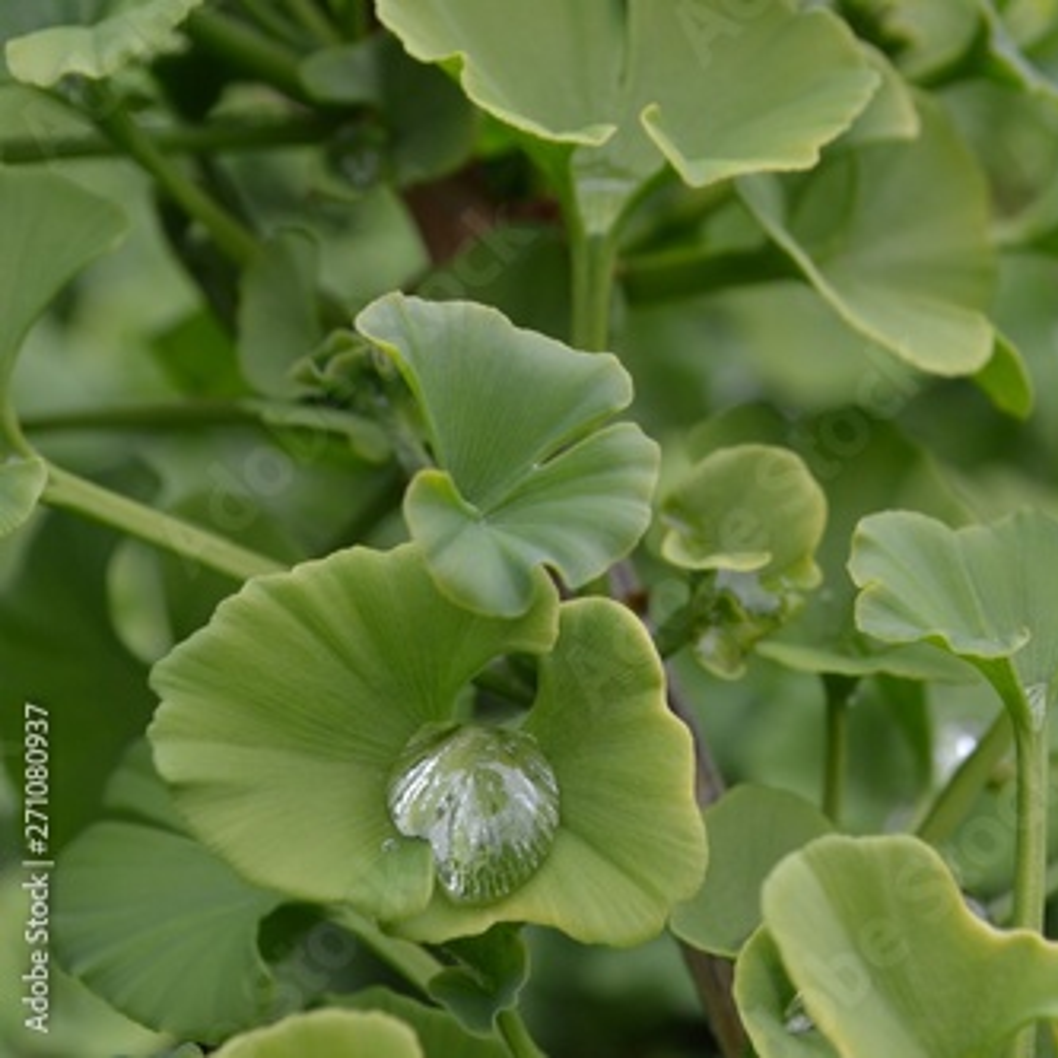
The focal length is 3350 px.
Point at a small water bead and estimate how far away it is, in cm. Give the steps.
Position in the image: (478, 805)
Opposite edges: (430, 729), (522, 881)
Size in pixels = √((522 - 430)² + (881 - 729)²) = 178 px
True size ≈ 1.4 cm
Distance = focal length × true size / size in pixels = 3350 × 1.4 / 178 = 26.3 cm
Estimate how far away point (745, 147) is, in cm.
29.4
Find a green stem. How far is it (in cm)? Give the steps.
Position in the image: (154, 525)
Opposite edges: (49, 484), (278, 570)
Size in pixels = √((278 - 49)² + (570 - 484)²) = 245 px
True size ≈ 2.1 cm
Distance = focal length × true size / size in pixels = 3350 × 2.1 / 245 = 28.7 cm
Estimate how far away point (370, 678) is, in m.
0.267
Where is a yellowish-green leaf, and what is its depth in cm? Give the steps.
Position in the image: (513, 452)
Opposite edges: (436, 303), (583, 583)
Size in pixels = √((583 - 436)² + (583 - 303)²) = 316 px
True size ≈ 2.5 cm
Distance = focal length × true size / size in pixels = 3350 × 2.5 / 316 = 26.5 cm
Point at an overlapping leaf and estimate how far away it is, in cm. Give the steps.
Position in the image: (360, 713)
Opposite edges: (157, 687), (697, 814)
Size in pixels = √((697 - 157)² + (814 - 687)²) = 555 px
True size ≈ 4.4 cm
Distance = focal length × true size / size in pixels = 3350 × 4.4 / 555 = 26.6 cm
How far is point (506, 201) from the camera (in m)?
0.366
